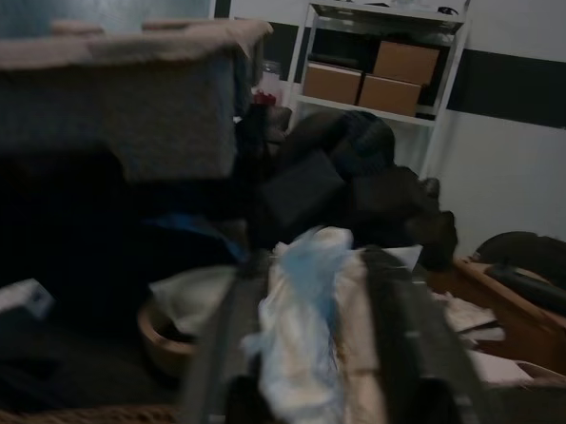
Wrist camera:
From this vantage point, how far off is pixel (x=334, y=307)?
3.3 inches
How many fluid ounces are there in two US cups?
There are 16 US fluid ounces in two US cups.
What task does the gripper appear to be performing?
The gripper appears to be holding or picking up a crumpled white and light blue item.
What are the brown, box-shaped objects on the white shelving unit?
Cardboard boxes
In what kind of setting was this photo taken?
A dim, cluttered indoor room
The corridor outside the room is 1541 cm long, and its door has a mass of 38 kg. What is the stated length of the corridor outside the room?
The corridor is stated to be 1541 cm long.
